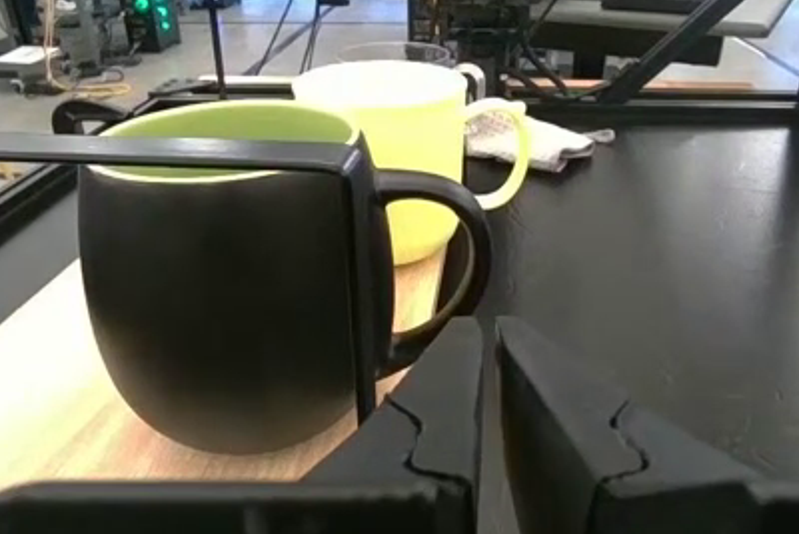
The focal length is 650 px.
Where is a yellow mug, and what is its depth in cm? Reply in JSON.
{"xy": [404, 99], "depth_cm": 32.9}
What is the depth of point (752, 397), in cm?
32.9
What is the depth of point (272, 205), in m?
0.189
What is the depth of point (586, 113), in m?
0.727
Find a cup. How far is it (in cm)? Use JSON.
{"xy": [234, 301], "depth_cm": 19.4}
